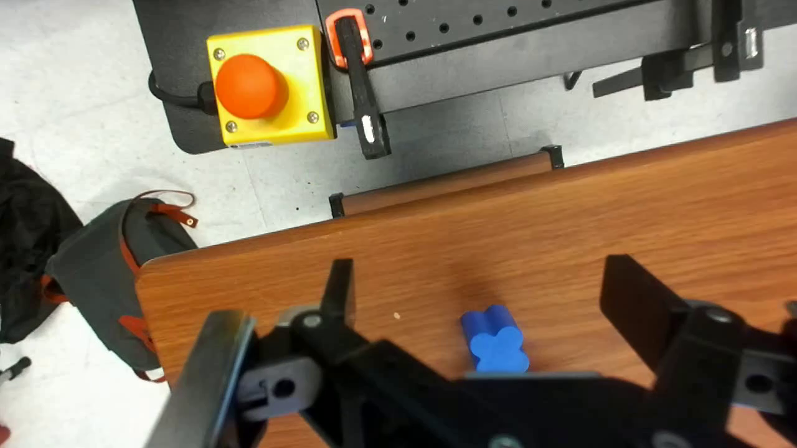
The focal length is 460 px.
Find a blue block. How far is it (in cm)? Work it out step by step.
Position in the image: (494, 335)
Edges: (468, 349), (522, 334)
Size in the image = √((522 - 468)² + (349 - 334)²) = 56 px
Real size ≈ 3.8 cm
Depth = focal length · real size / size in the image = 460 · 3.8 / 56 = 31.2 cm
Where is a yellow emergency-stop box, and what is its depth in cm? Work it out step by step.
Position in the image: (286, 47)
Edges: (263, 30), (277, 144)
Size in the image = √((277 - 263)² + (144 - 30)²) = 115 px
Real size ≈ 7.4 cm
Depth = focal length · real size / size in the image = 460 · 7.4 / 115 = 29.6 cm
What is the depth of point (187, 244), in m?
1.087
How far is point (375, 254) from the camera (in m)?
0.339
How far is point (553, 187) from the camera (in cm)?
33.0
